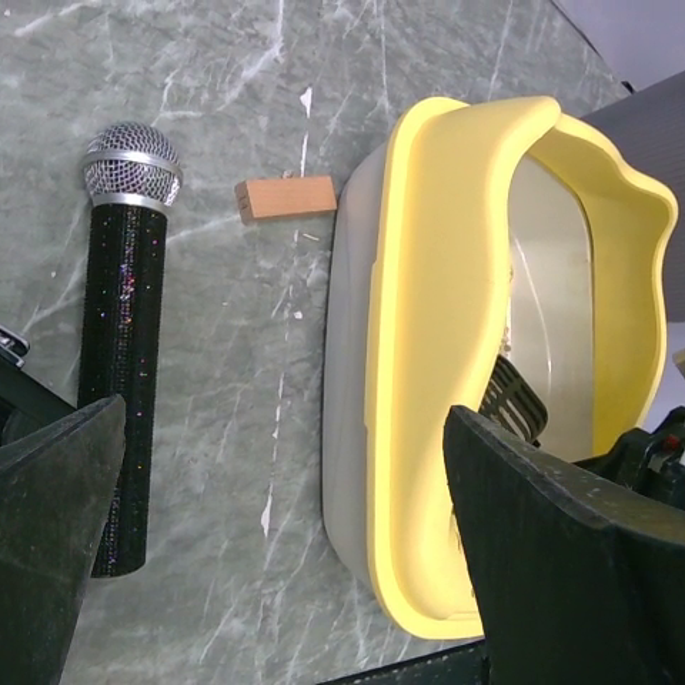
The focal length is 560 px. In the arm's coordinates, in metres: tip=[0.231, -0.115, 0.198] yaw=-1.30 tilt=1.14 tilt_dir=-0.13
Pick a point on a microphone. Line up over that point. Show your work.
Microphone: pixel (133, 177)
Where the gripper would land: (63, 408)
Error right in the picture ~ 0.013 m
Error up in the picture ~ 0.115 m
Picture right, in the arm's axes = (cos(yaw), sin(yaw)) = (cos(-1.30), sin(-1.30)) = (0.267, -0.964)
Picture up, in the arm's axes = (-sin(yaw), cos(yaw)) = (0.964, 0.267)
Move = error right * picture right + error up * picture up = 0.013 * (0.267, -0.964) + 0.115 * (0.964, 0.267) = (0.114, 0.018) m
Goal = tip + move = (0.231, -0.115) + (0.114, 0.018) = (0.345, -0.097) m
Distance to move = sqrt(0.114**2 + 0.018**2) = 0.115 m
Lined up to begin with (within 0.02 m)? 0.115 >= 0.02, so no
